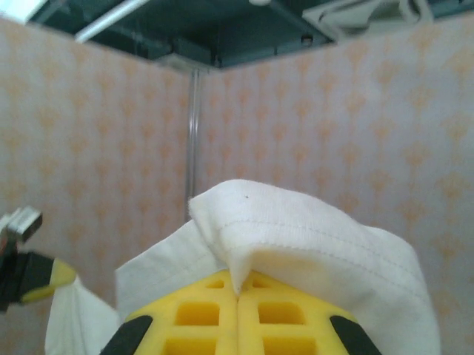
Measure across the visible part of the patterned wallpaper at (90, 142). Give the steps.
True size: about 67.7 cm
Edge pixels: (85, 284), (94, 46)
Size in pixels = sqrt((94 - 85)^2 + (284 - 46)^2) = 238 px
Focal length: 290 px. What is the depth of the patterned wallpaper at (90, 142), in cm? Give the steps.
Depth = focal length * true size / size in pixels = 290 * 67.7 / 238 = 82.5 cm
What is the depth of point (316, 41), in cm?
325.5
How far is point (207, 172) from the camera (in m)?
1.053
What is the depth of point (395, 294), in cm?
8.6
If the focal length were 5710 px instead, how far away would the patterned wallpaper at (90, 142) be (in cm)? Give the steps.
Depth = focal length * true size / size in pixels = 5710 * 67.7 / 238 = 1624.2 cm
